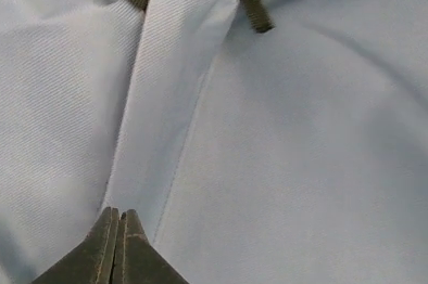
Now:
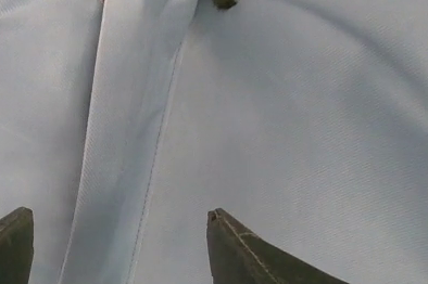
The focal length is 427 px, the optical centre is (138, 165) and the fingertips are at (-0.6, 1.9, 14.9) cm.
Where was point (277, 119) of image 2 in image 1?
[298, 142]
